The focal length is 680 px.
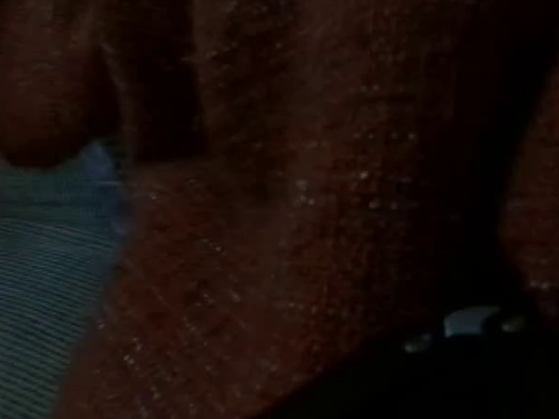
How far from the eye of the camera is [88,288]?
1.889 feet

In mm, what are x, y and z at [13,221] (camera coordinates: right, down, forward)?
(-239, 11, 689)

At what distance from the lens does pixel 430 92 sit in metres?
0.127

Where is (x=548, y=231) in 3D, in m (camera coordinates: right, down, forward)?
(0.049, 0.004, 0.119)

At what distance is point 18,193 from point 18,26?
0.367 m

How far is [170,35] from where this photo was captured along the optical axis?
0.840ft

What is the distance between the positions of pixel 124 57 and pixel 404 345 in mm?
185

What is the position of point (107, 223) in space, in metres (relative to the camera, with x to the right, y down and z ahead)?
(-0.146, 0.012, 0.638)

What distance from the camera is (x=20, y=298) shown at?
57.4cm

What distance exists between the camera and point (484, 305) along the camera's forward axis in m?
0.139

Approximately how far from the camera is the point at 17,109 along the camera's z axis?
0.366 metres

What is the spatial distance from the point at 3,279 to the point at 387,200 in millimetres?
525

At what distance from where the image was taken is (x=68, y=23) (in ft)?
1.030

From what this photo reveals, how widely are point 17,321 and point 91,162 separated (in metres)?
0.145

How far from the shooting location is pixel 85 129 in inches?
13.67

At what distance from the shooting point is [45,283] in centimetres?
58.5
